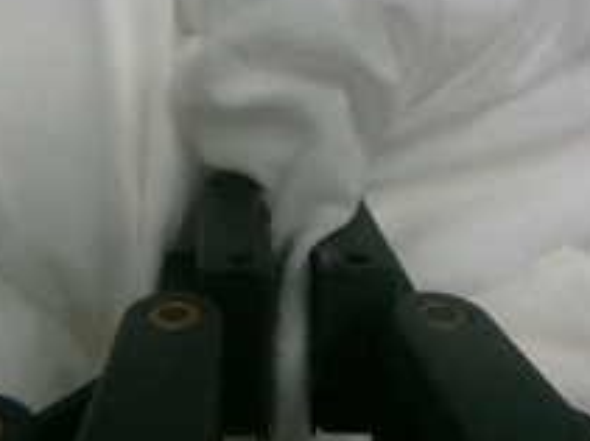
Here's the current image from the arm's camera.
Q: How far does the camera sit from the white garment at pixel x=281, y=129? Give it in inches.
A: 4.2 in
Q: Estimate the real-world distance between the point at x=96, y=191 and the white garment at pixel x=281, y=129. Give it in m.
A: 0.037 m
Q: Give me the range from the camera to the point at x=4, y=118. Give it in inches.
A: 4.6 in
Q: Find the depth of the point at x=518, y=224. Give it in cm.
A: 13.7 cm
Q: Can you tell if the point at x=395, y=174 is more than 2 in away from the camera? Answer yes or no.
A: yes
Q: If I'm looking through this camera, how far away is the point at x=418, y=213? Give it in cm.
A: 13.5 cm
